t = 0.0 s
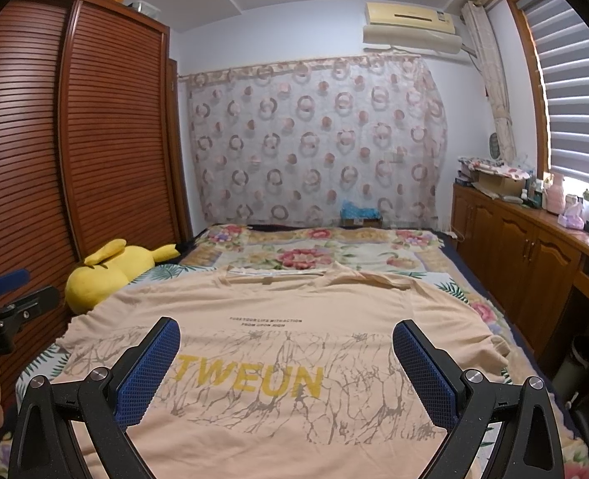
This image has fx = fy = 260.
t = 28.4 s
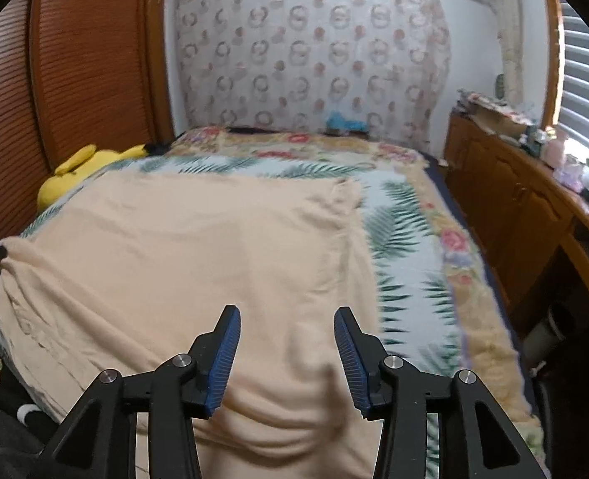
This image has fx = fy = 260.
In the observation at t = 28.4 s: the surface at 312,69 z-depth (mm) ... 1714
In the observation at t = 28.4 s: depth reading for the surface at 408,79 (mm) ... 1587
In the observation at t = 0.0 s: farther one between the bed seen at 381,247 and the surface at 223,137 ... surface at 223,137
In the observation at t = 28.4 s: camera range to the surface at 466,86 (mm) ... 1494
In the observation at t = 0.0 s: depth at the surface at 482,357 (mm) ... 214
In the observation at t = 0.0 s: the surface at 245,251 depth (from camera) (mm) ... 1363
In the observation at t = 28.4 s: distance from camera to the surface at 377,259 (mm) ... 251
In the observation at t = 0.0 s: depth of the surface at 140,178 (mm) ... 1088
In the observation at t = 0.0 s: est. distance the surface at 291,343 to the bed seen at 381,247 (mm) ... 1097
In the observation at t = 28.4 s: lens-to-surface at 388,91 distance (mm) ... 1697
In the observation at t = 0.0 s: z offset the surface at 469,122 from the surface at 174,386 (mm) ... 1484
